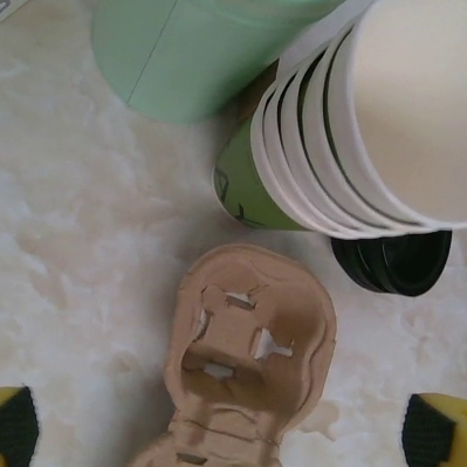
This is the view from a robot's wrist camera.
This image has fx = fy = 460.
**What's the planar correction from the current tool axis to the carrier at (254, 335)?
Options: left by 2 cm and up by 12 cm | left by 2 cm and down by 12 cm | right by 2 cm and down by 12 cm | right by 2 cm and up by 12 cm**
right by 2 cm and down by 12 cm

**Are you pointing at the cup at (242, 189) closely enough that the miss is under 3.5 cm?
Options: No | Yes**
Yes

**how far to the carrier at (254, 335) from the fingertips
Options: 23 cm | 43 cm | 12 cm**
23 cm

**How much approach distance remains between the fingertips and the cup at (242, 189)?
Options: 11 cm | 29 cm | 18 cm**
18 cm

